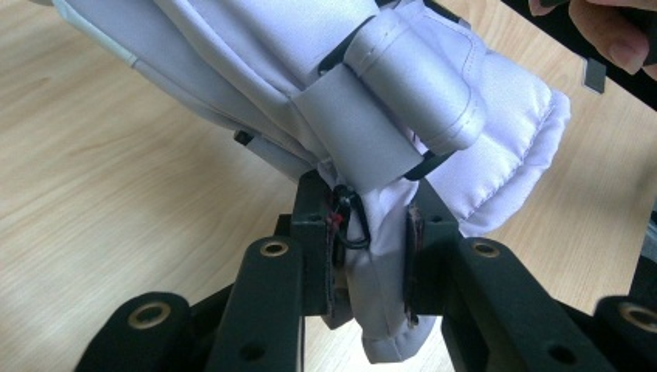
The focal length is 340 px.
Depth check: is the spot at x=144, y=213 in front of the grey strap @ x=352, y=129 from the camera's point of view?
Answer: no
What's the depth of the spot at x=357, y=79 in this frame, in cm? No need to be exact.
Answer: 7
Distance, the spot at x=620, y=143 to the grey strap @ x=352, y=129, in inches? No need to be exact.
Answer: 14
